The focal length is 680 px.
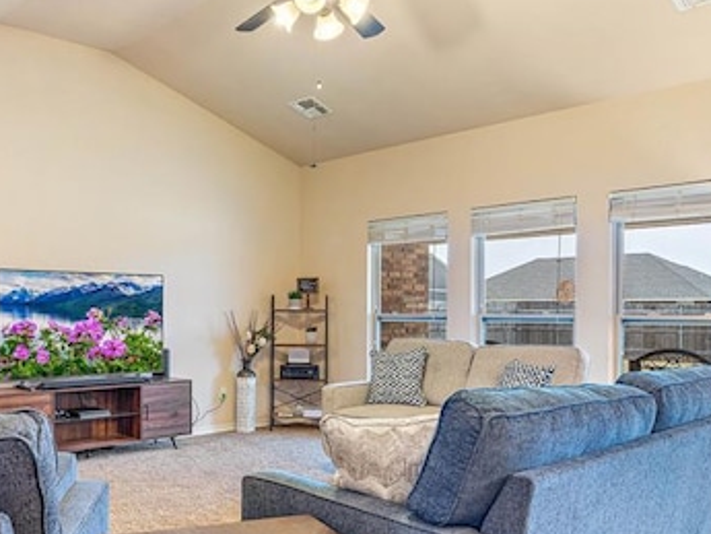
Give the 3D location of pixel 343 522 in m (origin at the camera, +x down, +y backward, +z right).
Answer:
(0.73, -1.90, -0.04)

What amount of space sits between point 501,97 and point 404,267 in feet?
5.72

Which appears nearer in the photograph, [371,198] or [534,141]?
[534,141]

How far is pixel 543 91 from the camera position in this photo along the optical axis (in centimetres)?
526

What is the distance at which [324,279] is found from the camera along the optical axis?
6.99 metres

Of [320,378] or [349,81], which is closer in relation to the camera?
[349,81]

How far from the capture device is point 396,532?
1769mm

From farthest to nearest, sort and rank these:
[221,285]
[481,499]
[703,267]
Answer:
[221,285] → [703,267] → [481,499]

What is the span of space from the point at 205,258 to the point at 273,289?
2.95 feet

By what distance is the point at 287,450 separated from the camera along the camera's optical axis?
5457 mm

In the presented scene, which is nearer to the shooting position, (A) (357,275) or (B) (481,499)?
(B) (481,499)

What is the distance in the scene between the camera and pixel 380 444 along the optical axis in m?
1.93

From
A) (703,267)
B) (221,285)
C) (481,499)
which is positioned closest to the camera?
(481,499)

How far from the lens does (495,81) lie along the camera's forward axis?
17.1 ft

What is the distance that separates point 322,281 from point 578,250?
2552 mm

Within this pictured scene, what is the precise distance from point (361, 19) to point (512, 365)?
242 centimetres

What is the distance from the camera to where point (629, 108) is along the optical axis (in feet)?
16.9

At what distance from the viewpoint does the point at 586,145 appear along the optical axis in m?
5.32

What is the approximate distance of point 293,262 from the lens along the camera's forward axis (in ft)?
23.5

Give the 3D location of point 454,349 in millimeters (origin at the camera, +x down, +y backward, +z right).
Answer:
(621, -5192, 708)

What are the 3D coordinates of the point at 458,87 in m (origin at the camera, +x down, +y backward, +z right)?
(-1.30, -5.36, 0.72)

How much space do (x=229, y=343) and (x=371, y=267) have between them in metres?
1.54

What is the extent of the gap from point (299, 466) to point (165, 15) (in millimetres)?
3419
